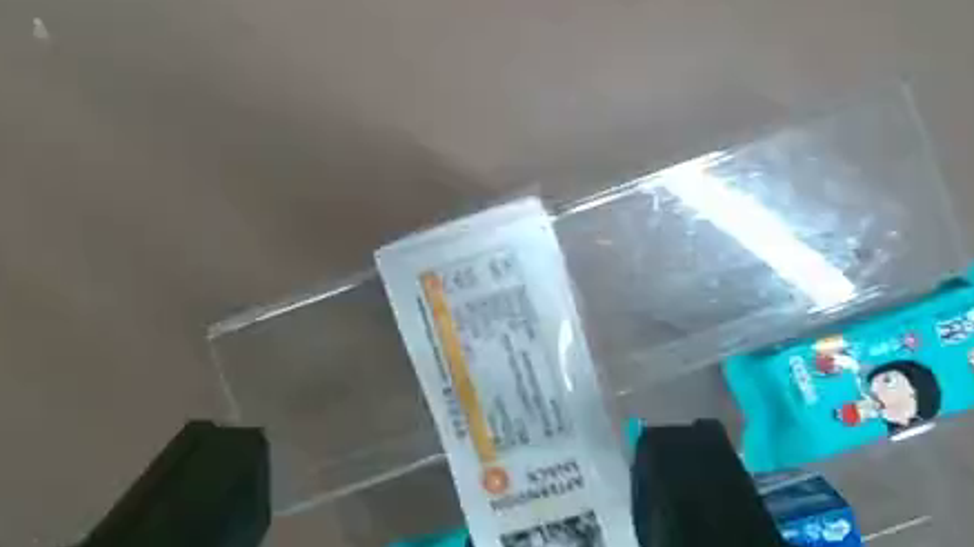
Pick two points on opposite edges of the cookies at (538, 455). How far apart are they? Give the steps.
Physical span ≈ 3.4 cm
Edges: (455, 484), (615, 430)
Apparent span = √((615 − 455)² + (484 − 430)²) = 169 px
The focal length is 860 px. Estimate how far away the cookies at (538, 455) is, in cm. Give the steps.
Distance = focal length × physical span / apparent span = 860 × 3.4 / 169 = 17.3 cm
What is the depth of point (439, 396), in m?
0.173
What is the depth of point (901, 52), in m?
0.475
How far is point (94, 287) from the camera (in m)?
0.488
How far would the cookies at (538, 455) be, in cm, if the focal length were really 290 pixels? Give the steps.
Distance = focal length × physical span / apparent span = 290 × 3.4 / 169 = 5.8 cm
